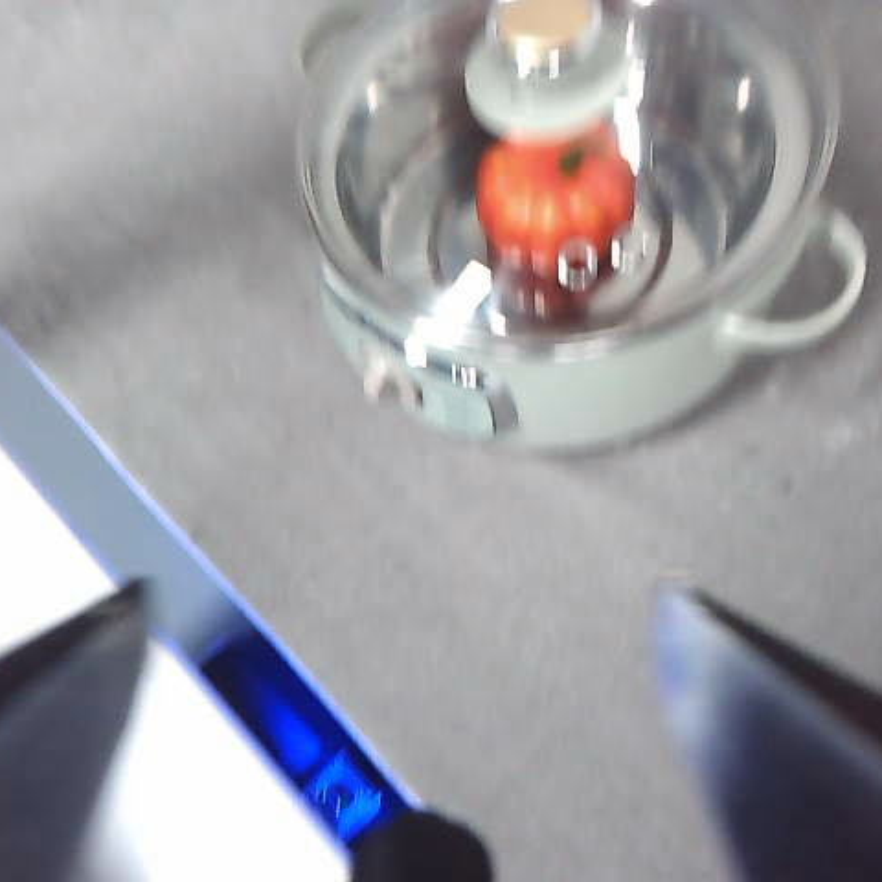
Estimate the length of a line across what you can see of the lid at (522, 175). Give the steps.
True size ≈ 23.4 cm
Edge pixels: (304, 175), (824, 175)
Size in the image = 824 - 304 = 520 px
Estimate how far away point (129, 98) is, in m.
0.620
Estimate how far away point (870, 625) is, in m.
0.411
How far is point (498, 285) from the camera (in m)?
0.463
